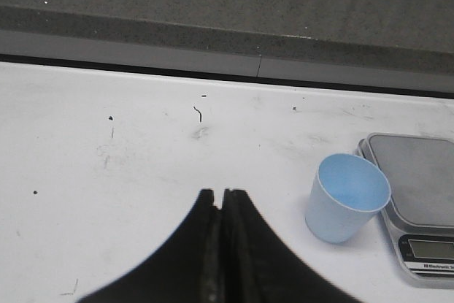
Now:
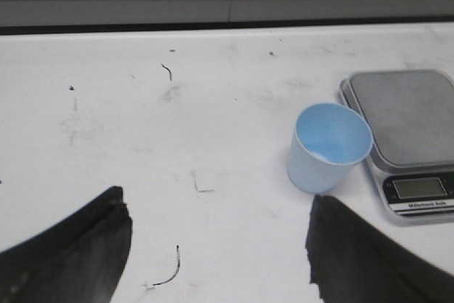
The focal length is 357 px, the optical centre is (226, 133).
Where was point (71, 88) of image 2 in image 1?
[110, 118]
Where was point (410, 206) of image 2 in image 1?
[425, 266]
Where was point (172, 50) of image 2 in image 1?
[204, 96]
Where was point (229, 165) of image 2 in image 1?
hidden
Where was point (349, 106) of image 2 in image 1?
[369, 161]
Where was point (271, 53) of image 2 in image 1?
[294, 108]
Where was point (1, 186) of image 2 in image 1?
[35, 196]
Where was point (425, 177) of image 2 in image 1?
[440, 238]
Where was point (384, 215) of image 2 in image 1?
[399, 273]
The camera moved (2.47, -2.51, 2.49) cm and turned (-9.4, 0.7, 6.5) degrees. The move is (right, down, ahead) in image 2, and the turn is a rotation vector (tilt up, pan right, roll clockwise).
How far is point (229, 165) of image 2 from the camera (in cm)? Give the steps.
Match in image 1: hidden, so can't triangulate
Estimated depth ≈ 41.5 cm
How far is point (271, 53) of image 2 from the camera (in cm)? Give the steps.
Match in image 1: (294, 108)
Lens distortion: small
Corrected for the turn = (294, 108) rotated by (9.4, -0.7, -6.5) degrees = (285, 41)
Shift in x = 285 - 271 = 14 px
Pixels from centre = 285 - 226 = 59 px
Depth = (focal length · move right - pixels from centre · move ahead) / shift = (357 · 2.47 - 59 · 2.49) / 14 = (881.79 - 146.91) / 14 = 734.88 / 14 = 52.5 cm
